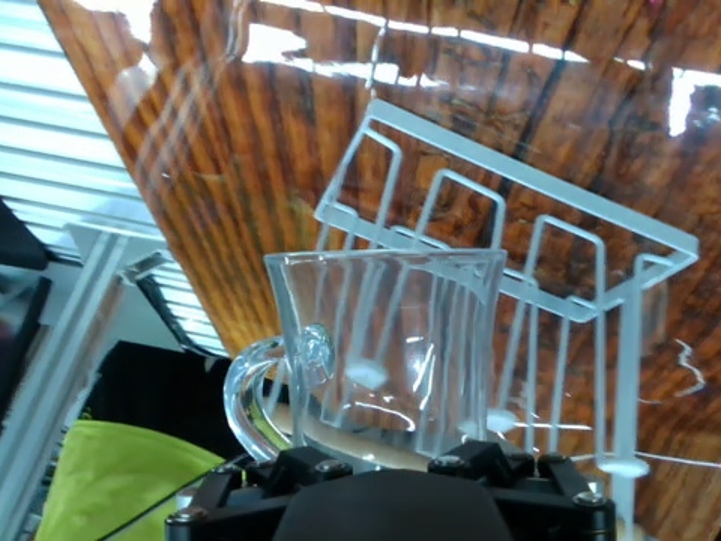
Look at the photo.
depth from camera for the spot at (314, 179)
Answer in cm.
approx. 49.3 cm

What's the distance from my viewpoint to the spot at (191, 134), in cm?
approx. 48.3 cm

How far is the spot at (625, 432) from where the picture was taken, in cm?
approx. 42.0 cm

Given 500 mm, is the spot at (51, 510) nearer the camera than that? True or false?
false

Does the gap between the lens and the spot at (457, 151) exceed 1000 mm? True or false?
false

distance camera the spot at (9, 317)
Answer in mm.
approx. 700 mm

